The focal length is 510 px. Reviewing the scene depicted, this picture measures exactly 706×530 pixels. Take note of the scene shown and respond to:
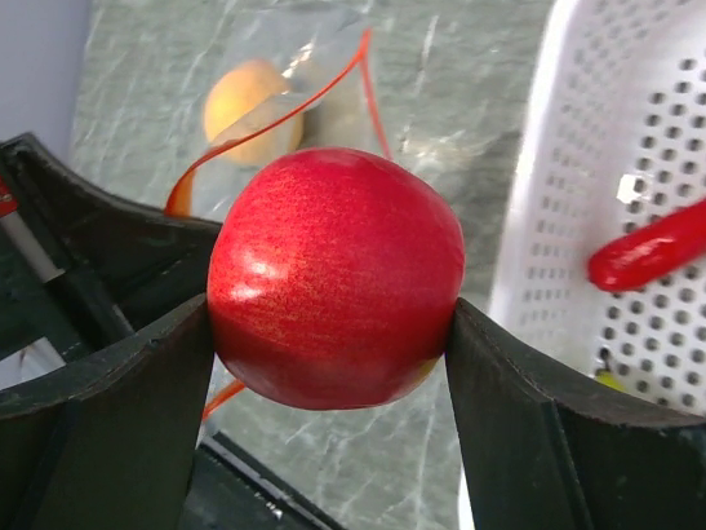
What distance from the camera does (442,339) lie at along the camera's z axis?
0.135 m

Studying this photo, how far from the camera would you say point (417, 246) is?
0.410ft

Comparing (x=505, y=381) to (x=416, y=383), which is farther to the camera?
(x=416, y=383)

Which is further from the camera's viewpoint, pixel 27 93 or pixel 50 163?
pixel 27 93

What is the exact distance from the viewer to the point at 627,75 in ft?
0.889

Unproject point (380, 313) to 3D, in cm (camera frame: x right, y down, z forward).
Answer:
(0.6, 1.1, 12.1)

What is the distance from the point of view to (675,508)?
0.159 ft

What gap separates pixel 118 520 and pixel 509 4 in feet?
1.134

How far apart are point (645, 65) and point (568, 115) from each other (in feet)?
0.245

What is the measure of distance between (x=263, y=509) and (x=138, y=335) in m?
0.398

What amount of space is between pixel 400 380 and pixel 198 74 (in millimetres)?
465

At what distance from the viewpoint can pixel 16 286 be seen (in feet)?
0.604

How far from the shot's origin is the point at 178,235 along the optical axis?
0.235m

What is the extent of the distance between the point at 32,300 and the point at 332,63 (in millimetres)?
298

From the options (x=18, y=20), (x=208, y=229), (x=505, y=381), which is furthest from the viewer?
(x=18, y=20)

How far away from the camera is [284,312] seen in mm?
120

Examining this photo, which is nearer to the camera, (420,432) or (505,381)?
(505,381)

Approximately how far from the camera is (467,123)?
33.9 cm

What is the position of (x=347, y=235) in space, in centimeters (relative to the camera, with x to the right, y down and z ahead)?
(-0.1, -0.7, 12.0)

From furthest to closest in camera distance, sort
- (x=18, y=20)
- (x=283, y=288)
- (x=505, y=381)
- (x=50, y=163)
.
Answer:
(x=18, y=20) > (x=50, y=163) > (x=283, y=288) > (x=505, y=381)

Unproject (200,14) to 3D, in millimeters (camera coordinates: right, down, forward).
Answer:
(-155, -254, 501)

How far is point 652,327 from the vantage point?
27.5 centimetres
